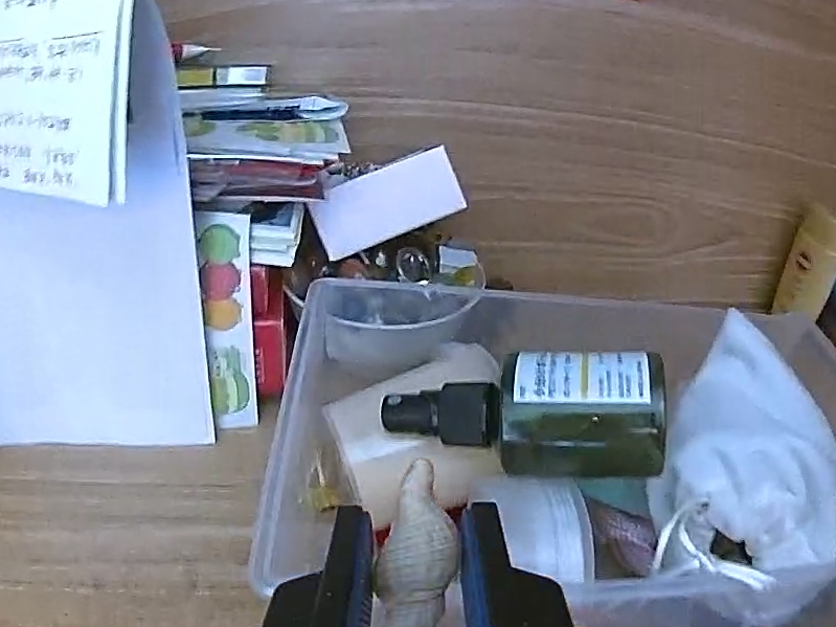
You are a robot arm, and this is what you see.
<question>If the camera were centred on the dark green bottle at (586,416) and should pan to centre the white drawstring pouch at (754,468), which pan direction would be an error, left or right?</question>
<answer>left</answer>
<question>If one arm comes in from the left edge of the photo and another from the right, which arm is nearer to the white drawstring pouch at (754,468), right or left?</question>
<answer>right</answer>
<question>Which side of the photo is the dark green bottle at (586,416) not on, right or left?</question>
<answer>left</answer>
